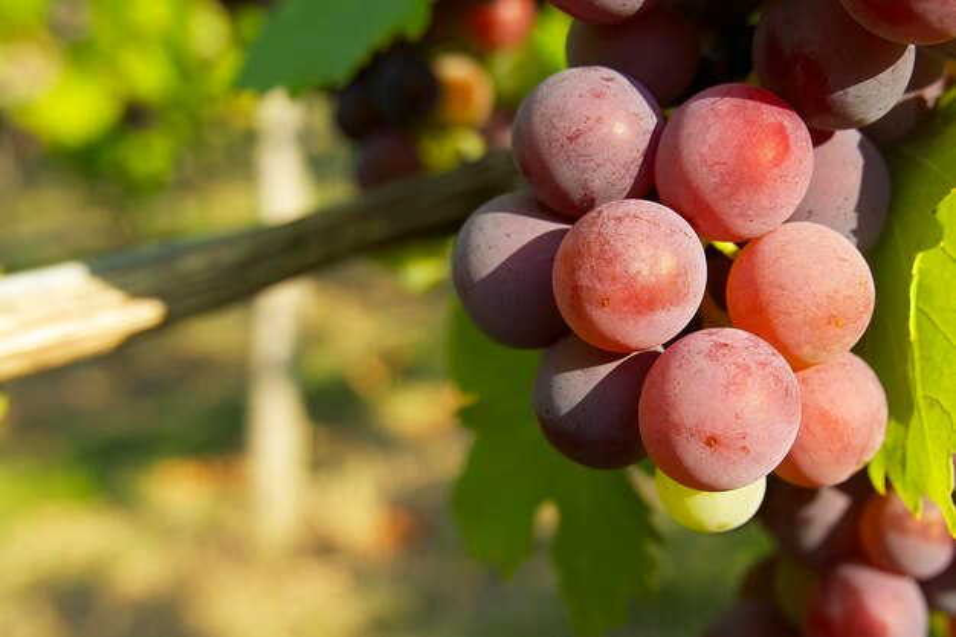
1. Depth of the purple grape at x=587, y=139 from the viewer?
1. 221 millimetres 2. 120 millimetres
1.
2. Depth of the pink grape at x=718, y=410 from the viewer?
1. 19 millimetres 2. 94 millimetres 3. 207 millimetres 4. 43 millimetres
3.
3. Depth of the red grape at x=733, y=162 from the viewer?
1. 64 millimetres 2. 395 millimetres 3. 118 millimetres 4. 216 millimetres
4.
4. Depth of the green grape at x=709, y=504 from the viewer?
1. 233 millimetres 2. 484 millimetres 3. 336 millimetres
1.
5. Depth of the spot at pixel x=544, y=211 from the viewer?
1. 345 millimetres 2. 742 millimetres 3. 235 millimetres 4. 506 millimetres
3.
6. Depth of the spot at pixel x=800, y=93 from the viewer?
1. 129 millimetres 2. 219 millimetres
2.
